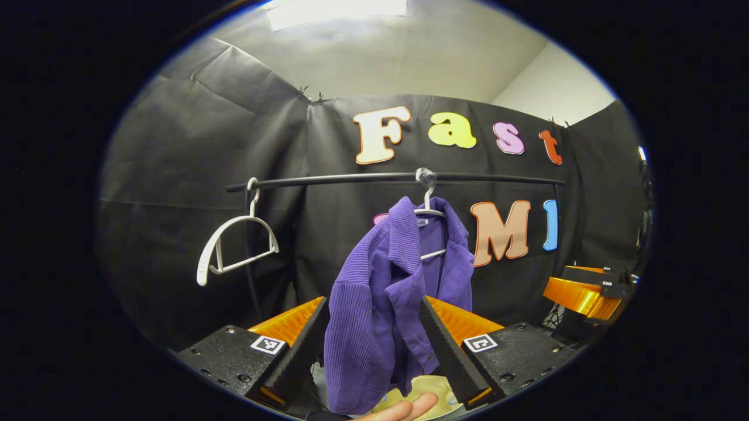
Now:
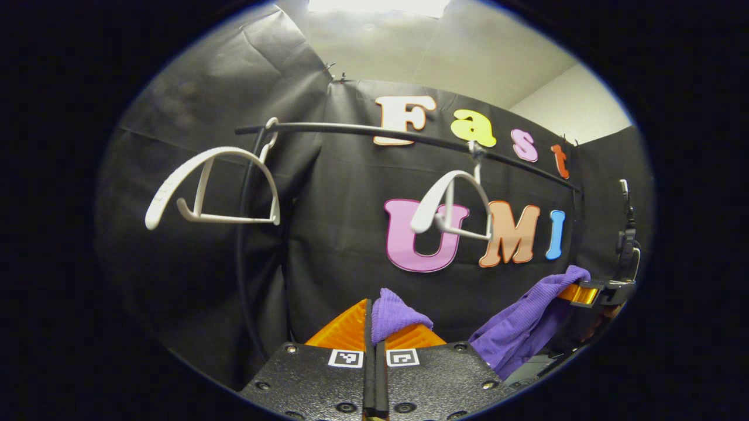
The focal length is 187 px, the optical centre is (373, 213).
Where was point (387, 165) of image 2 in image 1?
[370, 184]
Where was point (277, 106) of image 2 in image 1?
[259, 147]
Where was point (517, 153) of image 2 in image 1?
[501, 148]
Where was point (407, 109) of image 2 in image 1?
[383, 123]
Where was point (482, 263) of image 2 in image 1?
[473, 263]
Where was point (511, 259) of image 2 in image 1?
[504, 256]
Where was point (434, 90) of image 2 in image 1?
[410, 96]
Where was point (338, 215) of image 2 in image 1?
[333, 234]
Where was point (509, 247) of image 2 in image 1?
[500, 245]
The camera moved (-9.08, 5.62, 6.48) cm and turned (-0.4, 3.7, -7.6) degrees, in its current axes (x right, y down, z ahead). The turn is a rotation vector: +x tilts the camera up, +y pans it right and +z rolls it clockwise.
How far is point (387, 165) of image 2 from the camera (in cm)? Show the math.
In image 1: (370, 184)
Lens distortion: too large to triangulate
Estimated depth: about 65.4 cm
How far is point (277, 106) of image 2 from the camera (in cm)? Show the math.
In image 1: (259, 147)
Lens distortion: too large to triangulate
Estimated depth: about 40.4 cm
